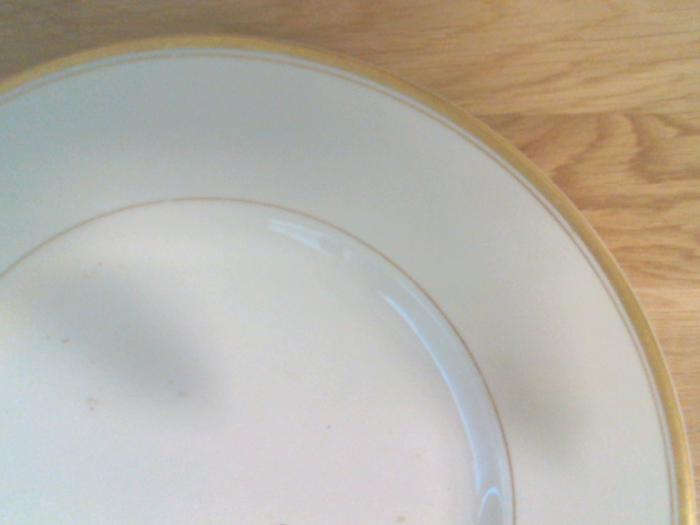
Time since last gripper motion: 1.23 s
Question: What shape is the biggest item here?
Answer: It looks round, though only part of it is in view.

Question: Report the depth value at the plate at (459, 198). Measure in mm.
Answer: It's about 180 millimeters away.

Question: how far away is point (649, 50) from the camera in this shot
Measure in mm.
Answer: It's 201 millimeters away.

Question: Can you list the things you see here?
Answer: A gold-rimmed plate and a wooden surface.

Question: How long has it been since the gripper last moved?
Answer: 1.23 s

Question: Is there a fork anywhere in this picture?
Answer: No, there isn't a fork in view.

Question: Relative to point (338, 95), how far back does point (291, 16) sit (mm)?
Answer: 28 millimeters.

